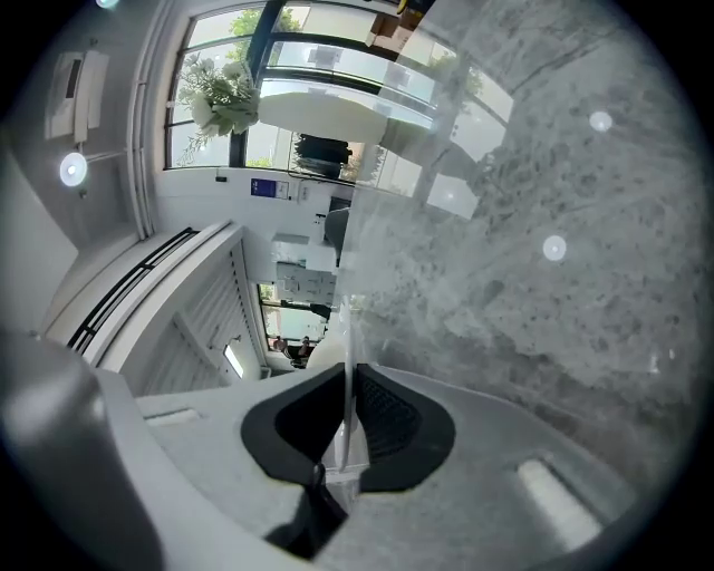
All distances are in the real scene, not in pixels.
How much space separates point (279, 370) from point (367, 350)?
6850 millimetres

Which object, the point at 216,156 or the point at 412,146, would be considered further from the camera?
the point at 216,156

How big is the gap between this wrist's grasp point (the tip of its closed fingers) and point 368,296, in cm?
12.5

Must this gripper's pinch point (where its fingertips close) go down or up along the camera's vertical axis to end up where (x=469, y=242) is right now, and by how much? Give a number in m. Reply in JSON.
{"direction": "up", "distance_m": 0.075}

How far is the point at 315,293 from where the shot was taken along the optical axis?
11.151 ft

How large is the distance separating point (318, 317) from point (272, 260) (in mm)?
2216

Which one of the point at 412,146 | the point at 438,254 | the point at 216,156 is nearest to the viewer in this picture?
the point at 438,254

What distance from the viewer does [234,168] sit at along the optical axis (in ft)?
7.153

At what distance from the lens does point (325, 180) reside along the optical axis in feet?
8.102

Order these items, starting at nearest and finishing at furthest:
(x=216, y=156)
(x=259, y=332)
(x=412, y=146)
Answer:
(x=412, y=146)
(x=216, y=156)
(x=259, y=332)

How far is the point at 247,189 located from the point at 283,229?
97.5 cm

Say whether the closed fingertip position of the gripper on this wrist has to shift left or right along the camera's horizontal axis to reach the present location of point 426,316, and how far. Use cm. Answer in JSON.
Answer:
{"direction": "right", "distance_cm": 5.5}

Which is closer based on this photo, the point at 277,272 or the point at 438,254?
the point at 438,254

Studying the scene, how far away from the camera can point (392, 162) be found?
19.0 cm

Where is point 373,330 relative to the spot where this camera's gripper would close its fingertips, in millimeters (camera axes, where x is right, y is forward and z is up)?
(29, 84, -1)

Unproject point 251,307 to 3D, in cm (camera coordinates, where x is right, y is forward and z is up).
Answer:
(-271.0, 405.8, -62.3)

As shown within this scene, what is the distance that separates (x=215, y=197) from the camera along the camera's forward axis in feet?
7.809

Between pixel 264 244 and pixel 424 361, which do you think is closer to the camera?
pixel 424 361

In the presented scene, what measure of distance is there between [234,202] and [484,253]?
11.783ft

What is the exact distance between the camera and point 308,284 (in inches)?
127.91

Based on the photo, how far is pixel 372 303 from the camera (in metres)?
0.206

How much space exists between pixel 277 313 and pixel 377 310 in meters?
4.996

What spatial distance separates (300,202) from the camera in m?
2.666

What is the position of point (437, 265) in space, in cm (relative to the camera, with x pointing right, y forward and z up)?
(5.3, 10.1, 1.1)

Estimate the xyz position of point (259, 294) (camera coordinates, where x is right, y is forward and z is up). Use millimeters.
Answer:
(-2484, 4100, -295)

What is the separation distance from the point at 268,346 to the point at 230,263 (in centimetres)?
348.3

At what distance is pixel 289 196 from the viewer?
2.588 m
